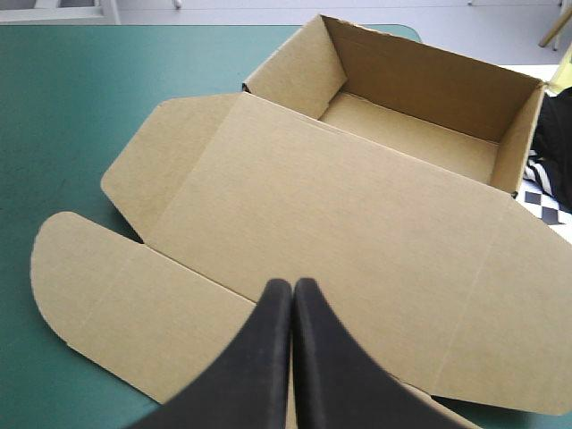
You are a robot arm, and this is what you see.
please estimate depth for the lid at [340, 214]
Answer in millimetres. Leave out the unit.
369

Which is further into the scene, point [47, 155] or point [456, 20]?
point [456, 20]

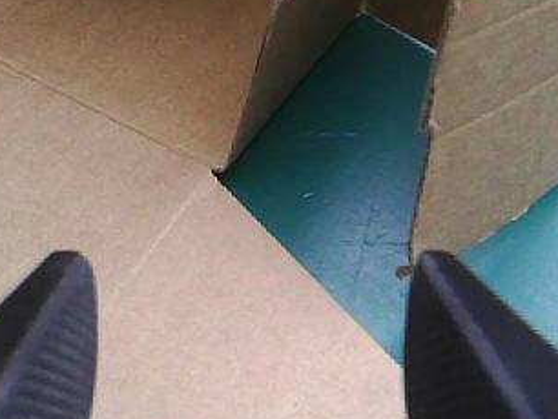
please estimate depth for point [469, 281]
Answer in millimetres. Leave out the unit.
111

Which is further into the scene, point [537, 396] or point [261, 88]?
point [261, 88]

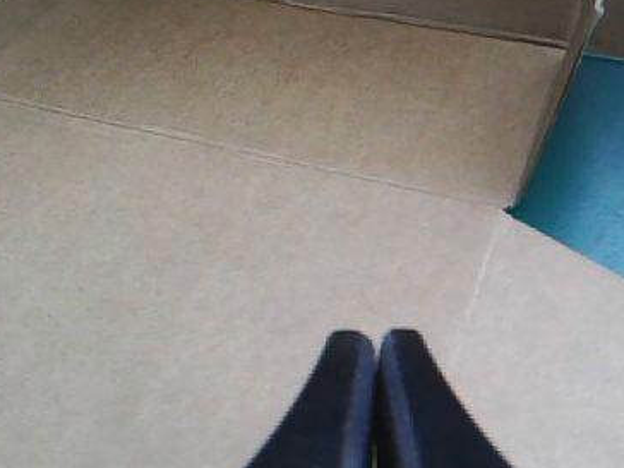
please estimate depth for point [2, 359]
Answer in millimetres. Leave out the unit.
296

Which is further into the scene, point [578, 258] or point [98, 42]?
point [98, 42]

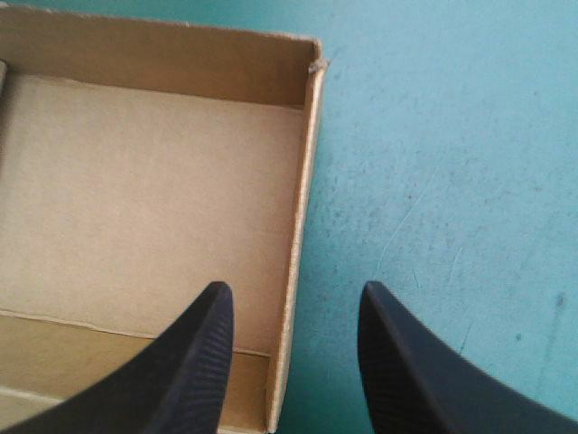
please estimate depth for the box at [135, 181]
Answer in millimetres. Leave out the unit.
322

